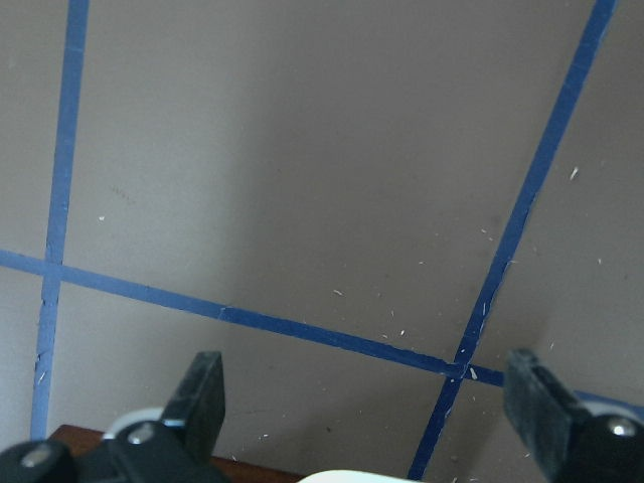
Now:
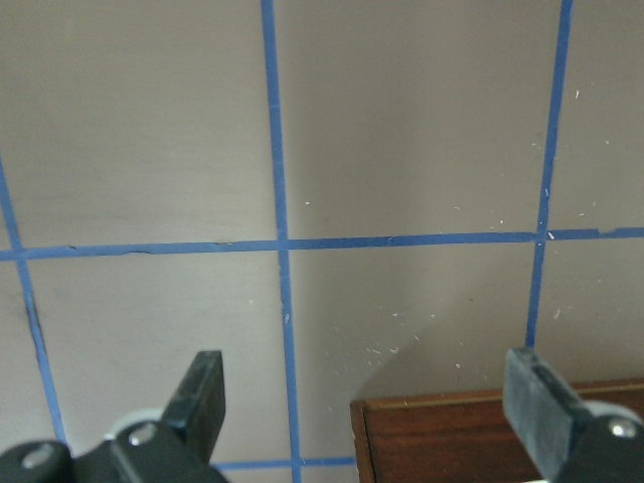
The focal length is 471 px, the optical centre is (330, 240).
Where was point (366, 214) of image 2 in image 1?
[195, 262]
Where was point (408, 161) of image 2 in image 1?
[276, 199]
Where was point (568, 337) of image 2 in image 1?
out of view
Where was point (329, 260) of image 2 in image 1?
[124, 313]
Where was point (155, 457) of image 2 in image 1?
on the gripper
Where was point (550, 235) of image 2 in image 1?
[472, 373]
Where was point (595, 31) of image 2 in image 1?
[630, 78]
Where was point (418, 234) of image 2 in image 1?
[269, 315]
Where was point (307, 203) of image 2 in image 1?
[103, 219]
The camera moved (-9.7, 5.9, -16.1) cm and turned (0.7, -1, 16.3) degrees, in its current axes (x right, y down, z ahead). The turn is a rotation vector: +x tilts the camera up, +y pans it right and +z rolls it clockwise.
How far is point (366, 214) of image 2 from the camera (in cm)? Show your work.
In image 1: (195, 262)
Lens distortion: small
Corrected for the turn = (195, 262) rotated by (-0.7, 1, -16.3) degrees = (216, 303)
Parallax in x = 216 - 366 = -150 px
Pixels from centre = 216 - 330 = -114 px
Depth = (focal length * move right - pixels from centre * move ahead) / parallax = (471 * (-9.7) - (-114) * (-16.1)) / (-150) = (-4568.7 - 1835.4) / (-150) = -6404.1 / (-150) = 42.7 cm
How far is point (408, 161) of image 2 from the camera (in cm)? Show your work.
In image 1: (276, 199)
Lens distortion: small
Corrected for the turn = (276, 199) rotated by (-0.7, 1, -16.3) degrees = (276, 220)
Parallax in x = 276 - 408 = -132 px
Pixels from centre = 276 - 330 = -54 px
Depth = (focal length * move right - pixels from centre * move ahead) / parallax = (471 * (-9.7) - (-54) * (-16.1)) / (-132) = (-4568.7 - 869.4) / (-132) = -5438.1 / (-132) = 41.2 cm
